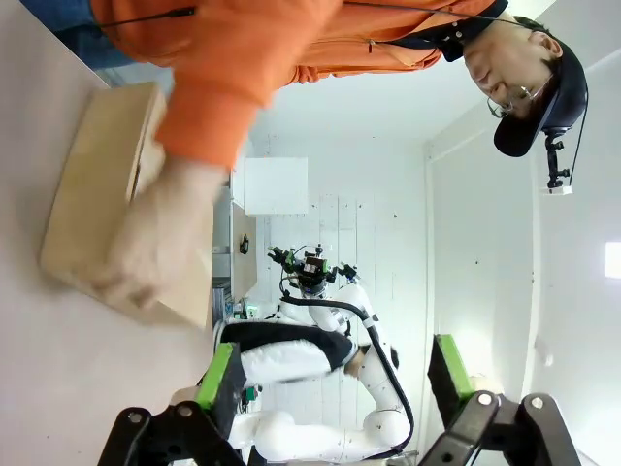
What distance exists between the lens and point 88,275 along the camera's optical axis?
0.958 ft

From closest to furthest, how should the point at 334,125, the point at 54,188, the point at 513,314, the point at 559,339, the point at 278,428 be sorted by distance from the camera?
the point at 54,188 < the point at 278,428 < the point at 559,339 < the point at 513,314 < the point at 334,125

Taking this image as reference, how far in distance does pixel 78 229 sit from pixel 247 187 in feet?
6.32

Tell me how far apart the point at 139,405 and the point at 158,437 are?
52.2 cm

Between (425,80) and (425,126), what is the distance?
760mm

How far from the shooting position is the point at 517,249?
200.3 cm

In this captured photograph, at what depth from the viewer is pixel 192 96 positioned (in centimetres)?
27.7

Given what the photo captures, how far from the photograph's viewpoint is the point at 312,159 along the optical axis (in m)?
3.13

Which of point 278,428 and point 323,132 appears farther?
point 323,132

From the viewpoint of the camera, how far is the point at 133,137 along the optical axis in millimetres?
332

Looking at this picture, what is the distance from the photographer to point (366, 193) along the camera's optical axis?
10.328 ft

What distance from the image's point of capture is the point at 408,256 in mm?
3181

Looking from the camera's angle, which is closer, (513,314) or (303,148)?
(513,314)

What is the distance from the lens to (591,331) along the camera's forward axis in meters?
1.37

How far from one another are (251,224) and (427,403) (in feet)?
8.28

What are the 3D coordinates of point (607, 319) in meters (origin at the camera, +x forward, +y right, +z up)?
(1.263, 1.477, -0.405)

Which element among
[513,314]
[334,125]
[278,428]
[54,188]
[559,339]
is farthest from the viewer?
[334,125]

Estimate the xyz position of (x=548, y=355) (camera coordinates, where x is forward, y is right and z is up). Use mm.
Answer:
(1692, 1431, -705)

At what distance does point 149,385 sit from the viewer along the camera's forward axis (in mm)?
545

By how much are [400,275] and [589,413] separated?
6.898ft

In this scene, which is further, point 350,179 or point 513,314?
point 350,179

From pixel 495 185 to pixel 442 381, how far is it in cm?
242.6

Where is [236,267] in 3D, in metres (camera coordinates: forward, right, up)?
(1.966, -0.420, -0.165)
